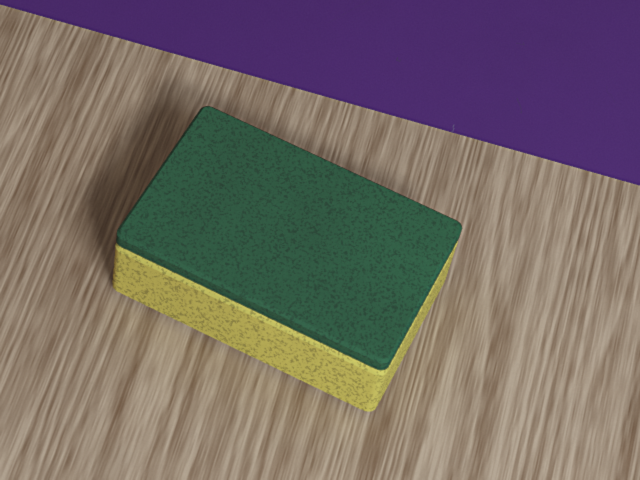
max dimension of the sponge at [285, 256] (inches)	3.7
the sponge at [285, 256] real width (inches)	2.6
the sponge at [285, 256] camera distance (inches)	23.4
